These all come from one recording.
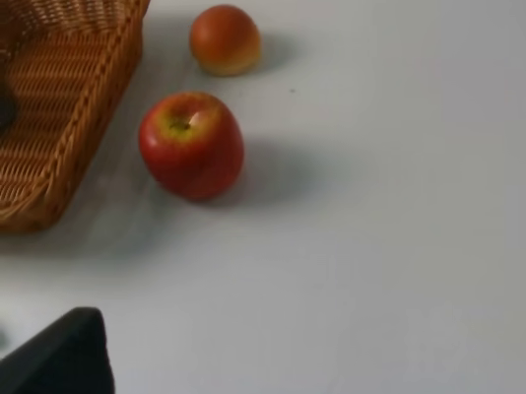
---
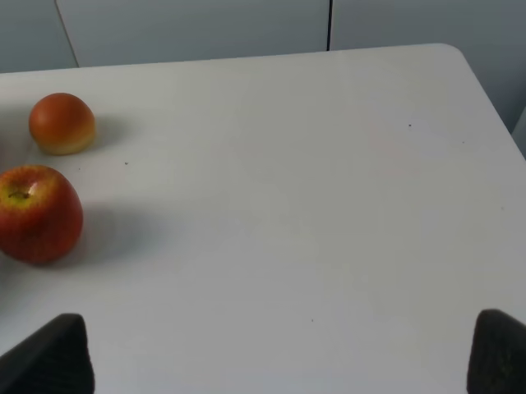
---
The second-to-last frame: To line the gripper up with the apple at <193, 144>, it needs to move 9.2 centimetres left.
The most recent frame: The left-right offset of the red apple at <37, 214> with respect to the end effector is 18.6 centimetres left.
